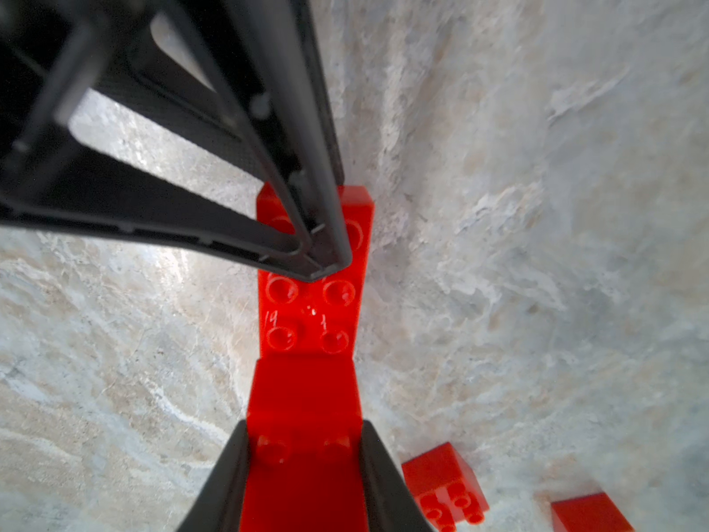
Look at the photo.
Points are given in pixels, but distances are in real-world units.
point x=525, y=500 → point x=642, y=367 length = 10.5 cm.
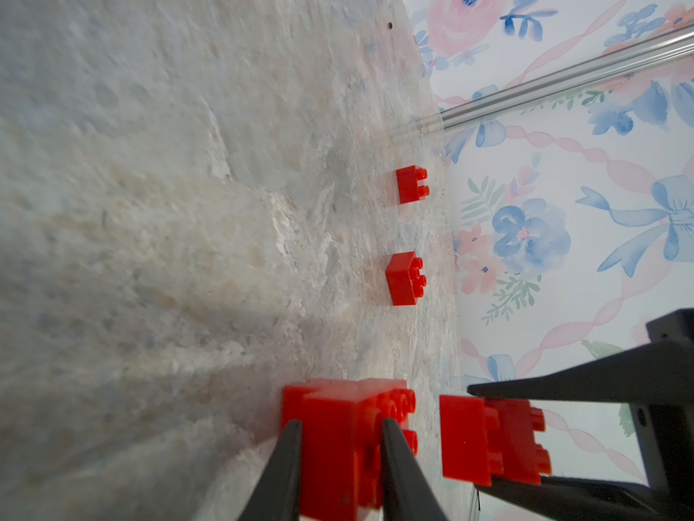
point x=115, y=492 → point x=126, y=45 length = 10.4 cm.
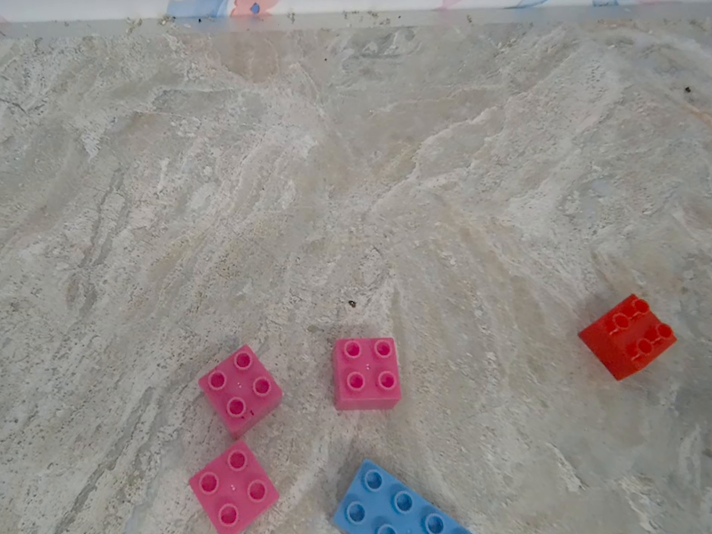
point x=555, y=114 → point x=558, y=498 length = 25.6 cm.
